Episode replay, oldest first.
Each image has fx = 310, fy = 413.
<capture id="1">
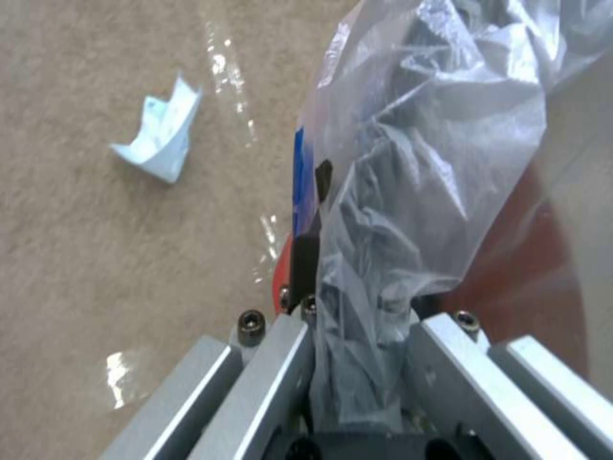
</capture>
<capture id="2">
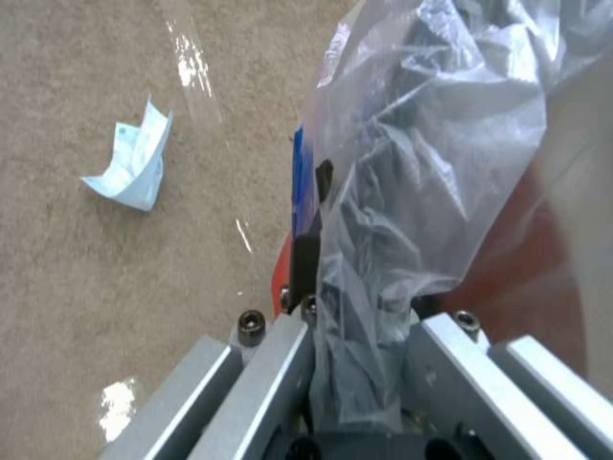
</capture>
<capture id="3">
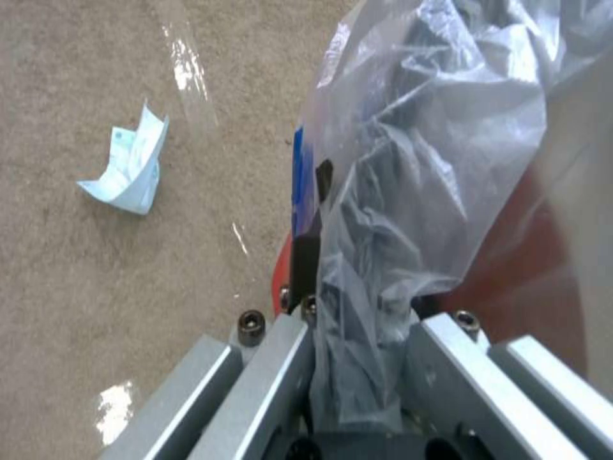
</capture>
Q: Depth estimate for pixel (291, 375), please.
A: 3.1 inches
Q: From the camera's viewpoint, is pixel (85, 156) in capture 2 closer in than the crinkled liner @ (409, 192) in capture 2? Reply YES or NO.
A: NO
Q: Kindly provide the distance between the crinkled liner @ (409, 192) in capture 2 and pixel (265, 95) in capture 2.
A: 17.4 inches
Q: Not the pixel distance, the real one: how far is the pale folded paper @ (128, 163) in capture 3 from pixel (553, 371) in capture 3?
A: 17.2 inches
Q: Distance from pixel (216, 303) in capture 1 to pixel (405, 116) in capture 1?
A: 13.3 inches
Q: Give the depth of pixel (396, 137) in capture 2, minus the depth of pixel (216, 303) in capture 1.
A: -11.8 inches
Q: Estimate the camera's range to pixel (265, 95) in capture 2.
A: 19.2 inches
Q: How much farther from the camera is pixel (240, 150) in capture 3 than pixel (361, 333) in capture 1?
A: 14.5 inches
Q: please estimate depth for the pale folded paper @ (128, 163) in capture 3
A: 15.4 inches
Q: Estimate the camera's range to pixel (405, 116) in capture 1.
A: 3.3 inches
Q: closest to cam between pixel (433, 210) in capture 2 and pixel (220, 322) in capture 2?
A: pixel (433, 210) in capture 2
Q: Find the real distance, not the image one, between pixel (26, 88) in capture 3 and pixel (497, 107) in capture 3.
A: 20.5 inches
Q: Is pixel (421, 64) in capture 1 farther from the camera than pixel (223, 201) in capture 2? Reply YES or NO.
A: NO
